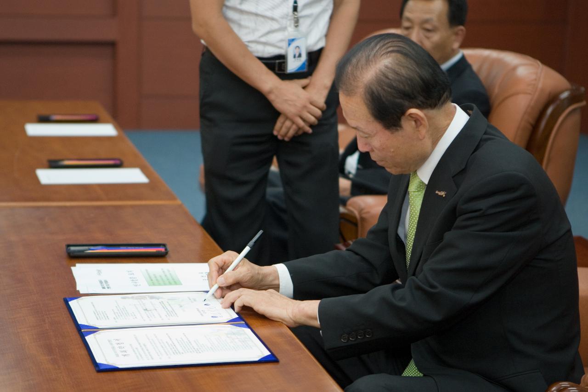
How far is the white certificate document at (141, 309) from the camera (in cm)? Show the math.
Edge pixels: (73, 317), (231, 308)
Actual span ≈ 34.2 cm
Apparent span = √((231 − 73)² + (317 − 308)²) = 158 px
Focal length ≈ 1620 px
Depth = focal length × actual span ÷ apparent span = 1620 × 34.2 ÷ 158 = 350.7 cm
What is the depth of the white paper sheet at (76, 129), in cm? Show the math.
Edge pixels: (24, 129), (116, 129)
Actual span ≈ 27.9 cm
Apparent span = 116 − 24 = 92 px
Depth = focal length × actual span ÷ apparent span = 1620 × 27.9 ÷ 92 = 491.3 cm
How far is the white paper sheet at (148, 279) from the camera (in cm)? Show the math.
Edge pixels: (74, 278), (207, 278)
Actual span ≈ 29.9 cm
Apparent span = 207 − 74 = 133 px
Depth = focal length × actual span ÷ apparent span = 1620 × 29.9 ÷ 133 = 364.2 cm
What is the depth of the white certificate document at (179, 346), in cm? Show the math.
Edge pixels: (88, 351), (262, 341)
Actual span ≈ 36.3 cm
Apparent span = √((262 − 88)² + (351 − 341)²) = 174 px
Depth = focal length × actual span ÷ apparent span = 1620 × 36.3 ÷ 174 = 338.0 cm
